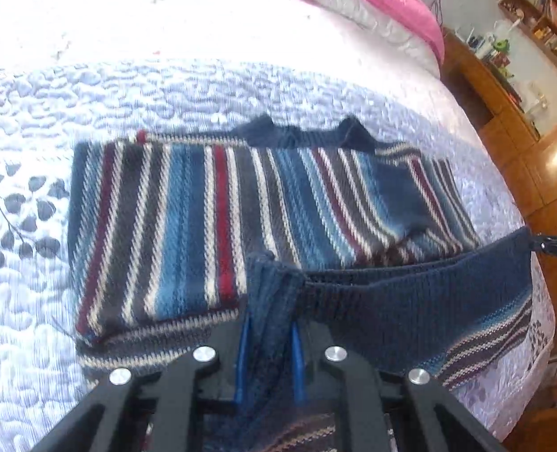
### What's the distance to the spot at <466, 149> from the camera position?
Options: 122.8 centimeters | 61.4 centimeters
61.4 centimeters

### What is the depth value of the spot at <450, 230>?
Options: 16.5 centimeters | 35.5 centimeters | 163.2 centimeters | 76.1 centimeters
35.5 centimeters

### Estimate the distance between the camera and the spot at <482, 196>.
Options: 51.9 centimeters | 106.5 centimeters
51.9 centimeters

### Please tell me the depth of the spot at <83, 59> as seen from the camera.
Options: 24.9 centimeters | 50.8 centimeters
24.9 centimeters

